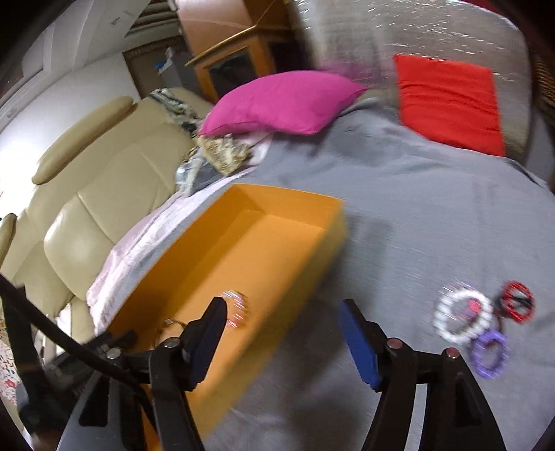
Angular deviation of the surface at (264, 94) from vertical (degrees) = 66
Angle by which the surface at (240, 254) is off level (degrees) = 0
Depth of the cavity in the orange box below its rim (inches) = 2.2
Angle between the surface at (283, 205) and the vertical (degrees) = 2
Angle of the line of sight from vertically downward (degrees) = 51
